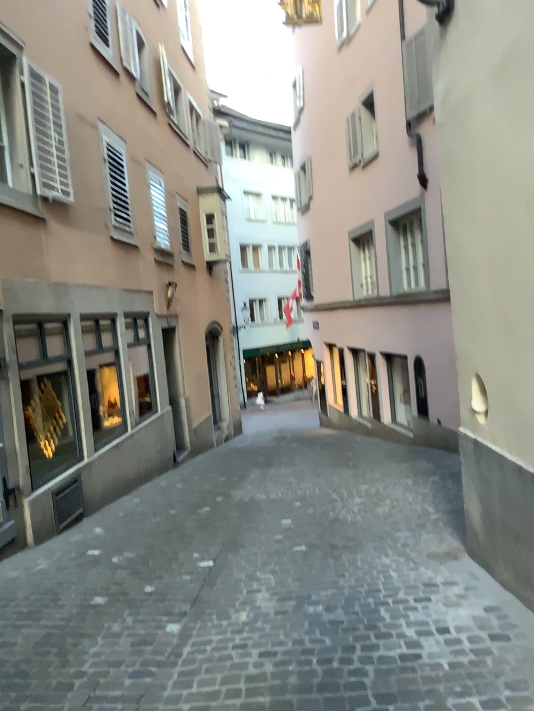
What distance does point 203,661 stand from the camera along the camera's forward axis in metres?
2.95

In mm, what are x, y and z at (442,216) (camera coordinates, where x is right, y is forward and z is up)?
(1180, 3928, 878)

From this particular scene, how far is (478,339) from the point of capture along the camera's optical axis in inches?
139

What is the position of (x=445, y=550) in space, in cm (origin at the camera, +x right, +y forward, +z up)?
(132, 434, -150)

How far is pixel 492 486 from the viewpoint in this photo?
3484mm

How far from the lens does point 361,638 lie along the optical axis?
3010mm

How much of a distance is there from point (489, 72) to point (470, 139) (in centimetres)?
38

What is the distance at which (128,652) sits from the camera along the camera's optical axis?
123 inches

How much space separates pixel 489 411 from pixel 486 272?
0.87m

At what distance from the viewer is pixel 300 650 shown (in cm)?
296

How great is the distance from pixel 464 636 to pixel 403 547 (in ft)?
5.18

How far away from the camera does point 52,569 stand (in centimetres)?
469

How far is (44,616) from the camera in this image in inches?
145

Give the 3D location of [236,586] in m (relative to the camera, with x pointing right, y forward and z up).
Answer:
(-0.20, 4.04, -1.64)

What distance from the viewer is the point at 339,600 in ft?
11.7
